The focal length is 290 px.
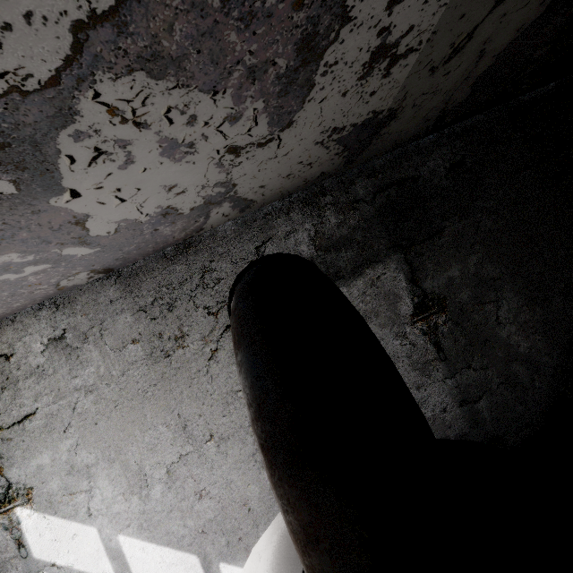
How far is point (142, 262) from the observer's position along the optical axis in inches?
204

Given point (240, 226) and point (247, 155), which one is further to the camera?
point (240, 226)

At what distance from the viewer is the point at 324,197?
5332mm

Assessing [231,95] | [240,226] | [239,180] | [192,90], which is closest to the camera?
[192,90]

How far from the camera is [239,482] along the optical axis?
5.02m

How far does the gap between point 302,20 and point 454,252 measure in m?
4.68

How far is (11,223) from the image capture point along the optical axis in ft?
8.91

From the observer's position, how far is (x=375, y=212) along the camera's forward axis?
17.5ft

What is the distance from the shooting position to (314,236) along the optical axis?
17.4ft

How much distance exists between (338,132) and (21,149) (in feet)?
10.8

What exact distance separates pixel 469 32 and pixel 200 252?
457 centimetres

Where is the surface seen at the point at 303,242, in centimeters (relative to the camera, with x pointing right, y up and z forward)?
(32, 82, 528)

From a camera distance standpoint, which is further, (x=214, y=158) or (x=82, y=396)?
(x=82, y=396)

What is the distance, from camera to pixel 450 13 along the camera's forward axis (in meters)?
2.55

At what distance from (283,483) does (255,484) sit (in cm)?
511

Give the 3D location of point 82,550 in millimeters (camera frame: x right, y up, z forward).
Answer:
(-3480, -4504, 4895)

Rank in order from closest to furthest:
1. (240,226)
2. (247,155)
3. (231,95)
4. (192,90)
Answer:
(192,90) < (231,95) < (247,155) < (240,226)

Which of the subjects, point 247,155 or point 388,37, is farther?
point 247,155

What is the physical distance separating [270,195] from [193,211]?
1.38 metres

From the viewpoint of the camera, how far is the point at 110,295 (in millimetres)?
5129

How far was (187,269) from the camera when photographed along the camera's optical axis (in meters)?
5.20

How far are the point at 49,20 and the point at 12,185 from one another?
1.45 meters

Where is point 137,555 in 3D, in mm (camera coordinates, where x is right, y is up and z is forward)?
(-2557, -4615, 4914)
